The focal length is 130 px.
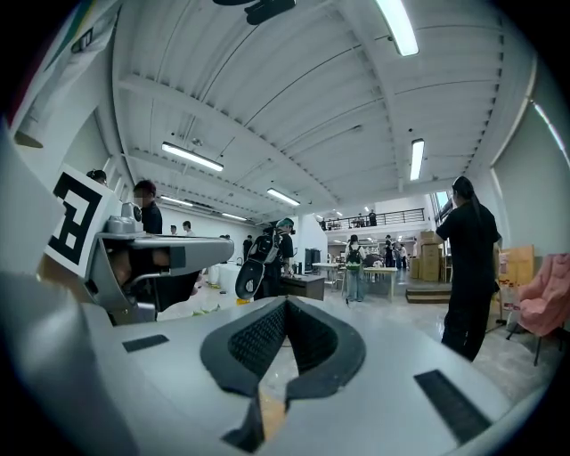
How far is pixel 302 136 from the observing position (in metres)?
1.92

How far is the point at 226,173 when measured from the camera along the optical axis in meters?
3.00

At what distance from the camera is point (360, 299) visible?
9.062 feet

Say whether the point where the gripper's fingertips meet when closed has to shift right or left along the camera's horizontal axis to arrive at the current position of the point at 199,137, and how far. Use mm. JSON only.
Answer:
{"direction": "left", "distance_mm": 1511}

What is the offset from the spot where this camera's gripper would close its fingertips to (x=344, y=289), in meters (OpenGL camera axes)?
(1.599, -1.588, -3.275)

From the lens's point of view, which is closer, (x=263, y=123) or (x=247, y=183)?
(x=263, y=123)

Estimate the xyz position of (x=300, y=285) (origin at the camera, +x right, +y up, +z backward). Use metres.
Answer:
(0.161, -0.641, -1.475)

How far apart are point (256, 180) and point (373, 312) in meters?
3.92

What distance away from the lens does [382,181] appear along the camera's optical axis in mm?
2869

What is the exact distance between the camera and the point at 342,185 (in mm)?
3349

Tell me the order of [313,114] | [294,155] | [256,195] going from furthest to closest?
[256,195] → [294,155] → [313,114]

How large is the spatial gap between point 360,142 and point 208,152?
2.82m

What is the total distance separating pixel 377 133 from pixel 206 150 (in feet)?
10.06

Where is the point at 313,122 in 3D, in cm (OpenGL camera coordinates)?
(39.8, 156.0, -163.4)

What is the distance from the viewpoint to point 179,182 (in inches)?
127.41

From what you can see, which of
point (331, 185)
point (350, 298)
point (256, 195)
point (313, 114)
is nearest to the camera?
point (313, 114)

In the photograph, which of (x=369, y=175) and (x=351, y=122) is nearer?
(x=351, y=122)

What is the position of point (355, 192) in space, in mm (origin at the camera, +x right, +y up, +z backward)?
(2039, 1087, -3640)

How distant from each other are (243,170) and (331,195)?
8.456 ft

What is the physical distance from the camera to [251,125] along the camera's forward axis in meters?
1.71

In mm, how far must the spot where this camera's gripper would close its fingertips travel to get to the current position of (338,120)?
2292

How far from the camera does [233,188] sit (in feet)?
11.87

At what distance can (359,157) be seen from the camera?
7.319ft

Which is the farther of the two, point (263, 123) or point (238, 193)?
point (238, 193)

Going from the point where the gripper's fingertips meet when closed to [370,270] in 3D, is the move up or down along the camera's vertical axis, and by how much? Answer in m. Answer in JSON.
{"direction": "down", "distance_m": 0.941}

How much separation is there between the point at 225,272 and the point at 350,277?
313.5 centimetres

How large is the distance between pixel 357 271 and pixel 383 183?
2.35 m
